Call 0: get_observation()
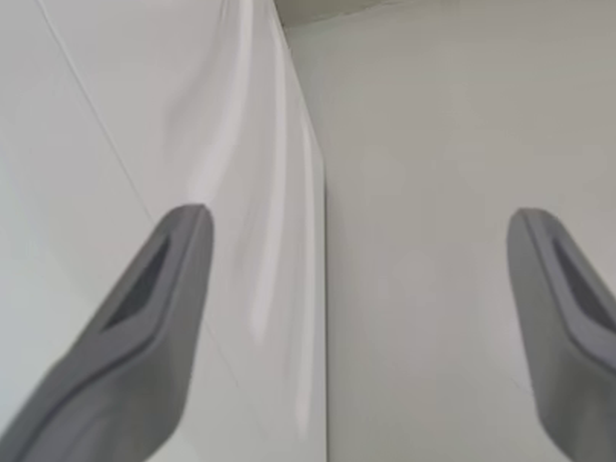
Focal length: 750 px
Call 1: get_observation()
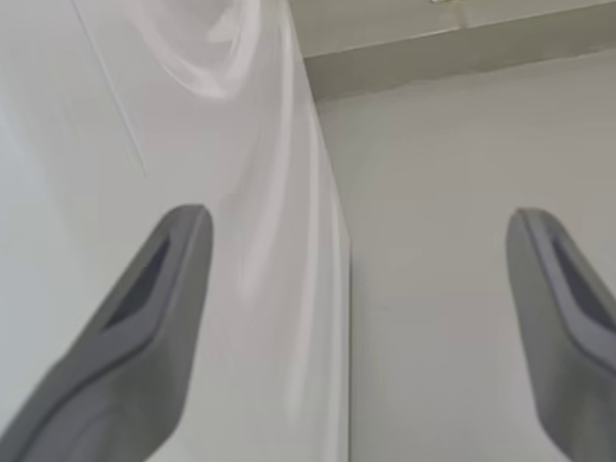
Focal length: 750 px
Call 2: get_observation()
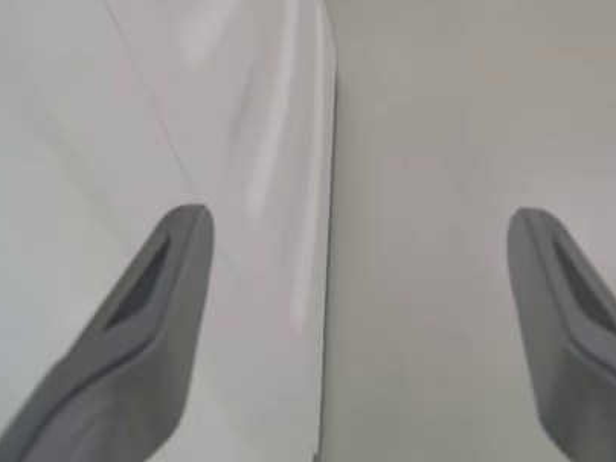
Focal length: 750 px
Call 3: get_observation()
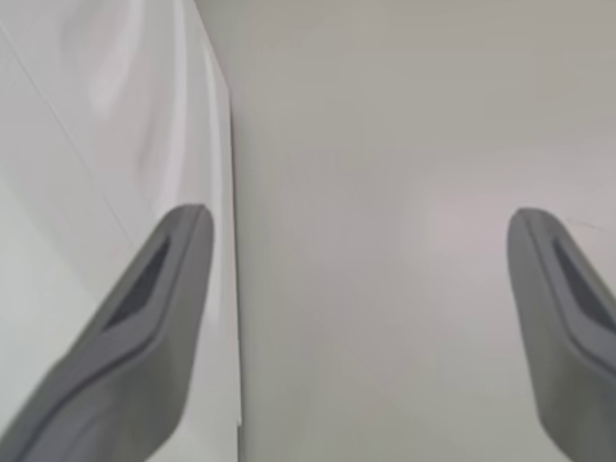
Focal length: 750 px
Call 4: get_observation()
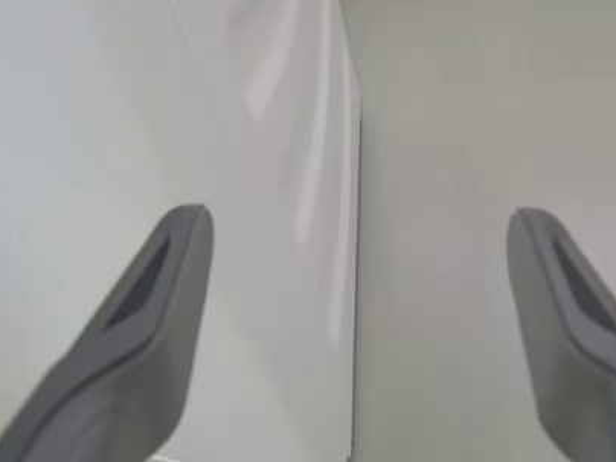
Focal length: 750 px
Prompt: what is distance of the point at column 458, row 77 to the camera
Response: 0.799 m.

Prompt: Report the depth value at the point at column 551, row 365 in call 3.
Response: 0.088 m.

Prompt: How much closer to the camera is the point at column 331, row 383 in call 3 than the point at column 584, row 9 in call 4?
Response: 0.266 m.

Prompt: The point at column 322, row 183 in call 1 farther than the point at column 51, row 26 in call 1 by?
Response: 0.467 m.

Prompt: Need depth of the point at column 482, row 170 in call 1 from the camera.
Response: 0.878 m.

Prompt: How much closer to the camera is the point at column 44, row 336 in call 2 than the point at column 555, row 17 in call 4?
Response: 0.562 m.

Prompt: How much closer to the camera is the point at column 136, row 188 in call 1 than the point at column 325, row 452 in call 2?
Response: 0.200 m.

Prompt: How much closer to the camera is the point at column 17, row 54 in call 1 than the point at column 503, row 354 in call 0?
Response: 0.370 m.

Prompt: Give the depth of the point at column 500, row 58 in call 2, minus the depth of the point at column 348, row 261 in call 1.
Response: -0.104 m.

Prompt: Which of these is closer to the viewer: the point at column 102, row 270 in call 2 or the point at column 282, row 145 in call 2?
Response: The point at column 102, row 270 in call 2.

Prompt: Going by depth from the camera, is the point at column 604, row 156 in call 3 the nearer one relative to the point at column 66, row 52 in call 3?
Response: No.

